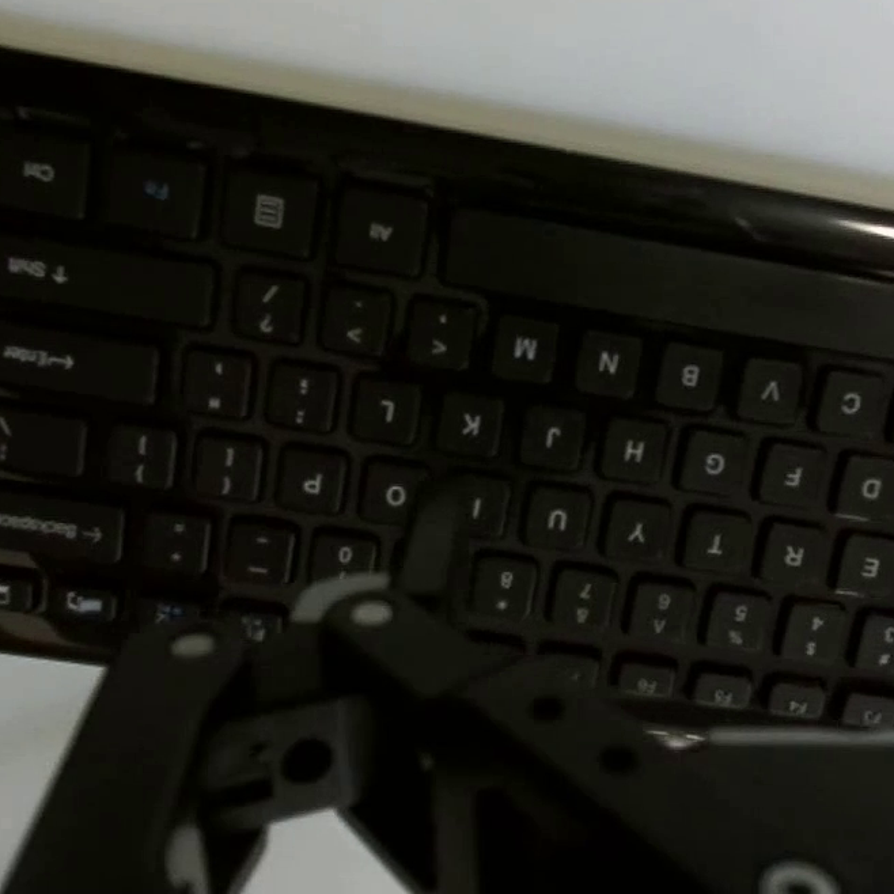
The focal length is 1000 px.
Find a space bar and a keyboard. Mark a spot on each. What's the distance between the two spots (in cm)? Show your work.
Space bar: at (518, 257), depth ≈ 21.7 cm
Keyboard: at (108, 318), depth ≈ 21.7 cm
Offset across the image ≈ 9.0 cm
Depth offset = 21.7 - 21.7 = 0.0 cm
Distance = sqrt(offset across the image^2 + depth offset^2) = sqrt(9.0^2 + 0.0^2) = 9.0 cm
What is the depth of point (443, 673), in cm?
10.1
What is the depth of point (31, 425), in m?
0.22
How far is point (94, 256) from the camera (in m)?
0.21
